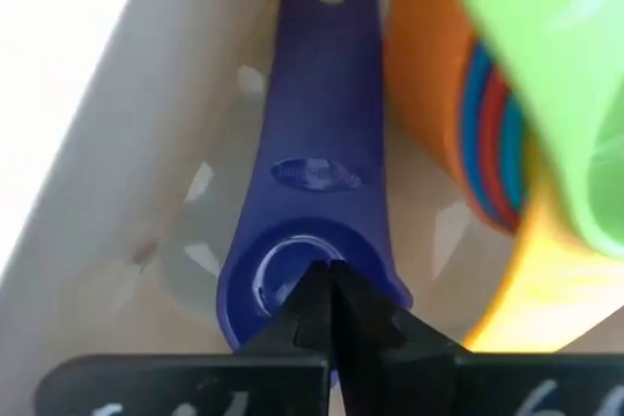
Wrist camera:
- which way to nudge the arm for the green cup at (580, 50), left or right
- Right.
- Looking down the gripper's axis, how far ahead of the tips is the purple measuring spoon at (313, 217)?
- 1.0 inches.
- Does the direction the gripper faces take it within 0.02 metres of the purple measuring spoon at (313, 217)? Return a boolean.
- True
